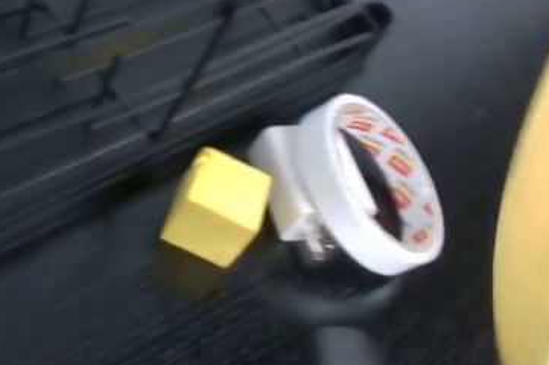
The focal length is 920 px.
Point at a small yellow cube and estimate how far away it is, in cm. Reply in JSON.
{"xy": [213, 204], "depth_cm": 42.9}
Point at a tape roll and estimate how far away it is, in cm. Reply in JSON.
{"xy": [368, 187], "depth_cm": 51.0}
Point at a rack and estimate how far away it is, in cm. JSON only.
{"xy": [134, 19], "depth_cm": 53.7}
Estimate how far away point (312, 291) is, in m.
0.46
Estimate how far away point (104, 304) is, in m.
0.41
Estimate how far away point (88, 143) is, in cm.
46.6
